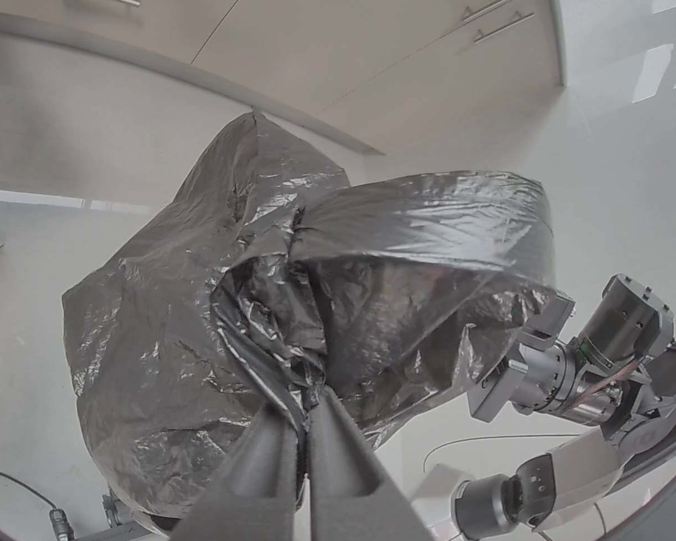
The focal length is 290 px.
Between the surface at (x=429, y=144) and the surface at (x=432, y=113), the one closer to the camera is the surface at (x=432, y=113).
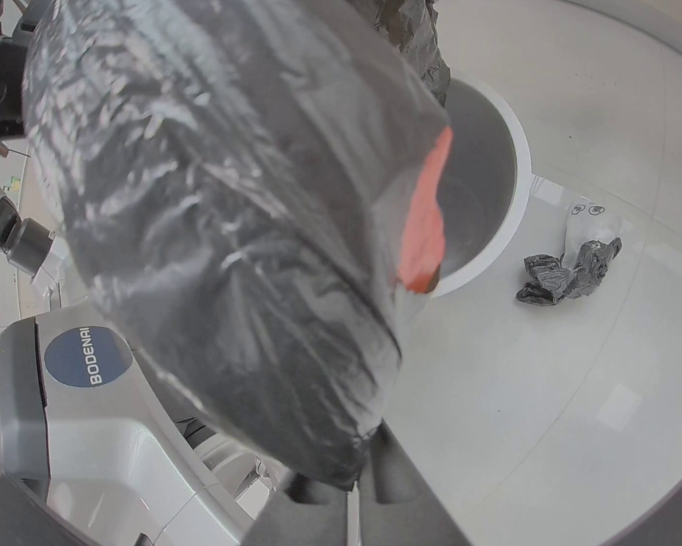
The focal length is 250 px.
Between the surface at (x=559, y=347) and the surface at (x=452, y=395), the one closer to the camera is the surface at (x=559, y=347).
